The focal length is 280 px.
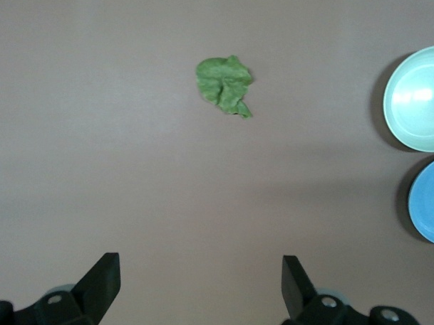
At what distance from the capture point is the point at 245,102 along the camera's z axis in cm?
56.2

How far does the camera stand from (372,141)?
1.836 feet

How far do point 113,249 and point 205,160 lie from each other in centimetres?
29.1

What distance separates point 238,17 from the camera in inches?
21.34

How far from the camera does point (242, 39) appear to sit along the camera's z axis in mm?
547

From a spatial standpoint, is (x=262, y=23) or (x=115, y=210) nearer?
(x=262, y=23)

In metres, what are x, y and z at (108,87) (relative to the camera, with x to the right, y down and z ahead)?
(-0.224, -0.156, 0.572)

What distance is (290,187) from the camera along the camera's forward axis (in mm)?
580

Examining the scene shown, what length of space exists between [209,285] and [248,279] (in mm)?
89

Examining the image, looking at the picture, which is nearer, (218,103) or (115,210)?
(218,103)

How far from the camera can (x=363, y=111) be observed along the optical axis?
1.815 feet

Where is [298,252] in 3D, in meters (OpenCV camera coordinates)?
(0.177, 0.197, 0.598)

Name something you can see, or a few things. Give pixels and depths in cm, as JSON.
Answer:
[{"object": "mint plate", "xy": [420, 98], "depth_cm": 53.6}, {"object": "lettuce", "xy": [223, 86], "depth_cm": 54.7}]

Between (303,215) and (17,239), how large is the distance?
2.115 feet

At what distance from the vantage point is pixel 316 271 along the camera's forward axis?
60.1 cm

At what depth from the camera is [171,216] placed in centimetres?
60.1

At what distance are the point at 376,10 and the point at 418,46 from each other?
10.7 centimetres

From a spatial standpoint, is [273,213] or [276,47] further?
[273,213]
